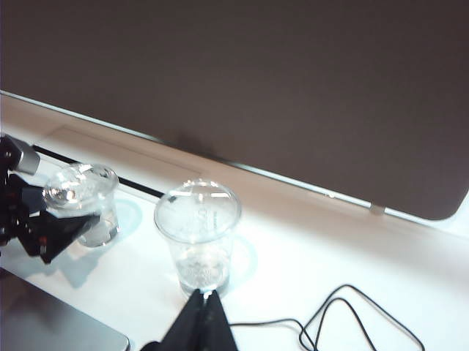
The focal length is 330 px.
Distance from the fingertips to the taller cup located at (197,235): 25 cm.
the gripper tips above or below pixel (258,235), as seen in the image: Below.
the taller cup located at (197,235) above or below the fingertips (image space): Above.
